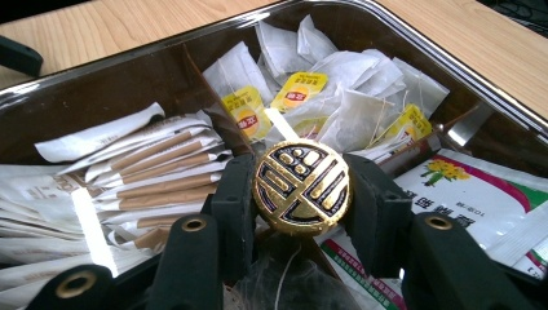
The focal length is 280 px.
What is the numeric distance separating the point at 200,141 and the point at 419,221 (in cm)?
11.7

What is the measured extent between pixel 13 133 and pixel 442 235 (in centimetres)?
19.9

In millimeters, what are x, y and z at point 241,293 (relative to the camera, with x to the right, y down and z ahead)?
(-12, 50, 100)

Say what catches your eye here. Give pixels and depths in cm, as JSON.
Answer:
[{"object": "tray", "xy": [122, 74], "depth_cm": 16.3}]

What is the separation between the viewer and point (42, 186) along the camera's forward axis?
0.456 ft

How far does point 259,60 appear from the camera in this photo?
0.184 meters

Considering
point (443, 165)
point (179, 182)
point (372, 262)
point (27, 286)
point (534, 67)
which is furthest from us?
point (534, 67)

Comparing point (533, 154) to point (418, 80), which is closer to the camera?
point (533, 154)

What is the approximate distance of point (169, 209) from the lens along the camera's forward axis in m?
0.121

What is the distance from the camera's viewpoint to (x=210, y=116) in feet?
0.590

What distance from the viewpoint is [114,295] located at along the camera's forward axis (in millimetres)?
55

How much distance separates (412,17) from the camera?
0.292m

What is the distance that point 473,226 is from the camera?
117 mm

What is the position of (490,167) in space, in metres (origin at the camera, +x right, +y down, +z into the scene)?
(0.117, 0.007, 0.150)

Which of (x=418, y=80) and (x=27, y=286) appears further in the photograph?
(x=418, y=80)

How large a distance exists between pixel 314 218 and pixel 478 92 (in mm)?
139

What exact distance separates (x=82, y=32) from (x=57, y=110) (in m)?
0.160

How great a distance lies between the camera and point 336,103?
15.1 cm
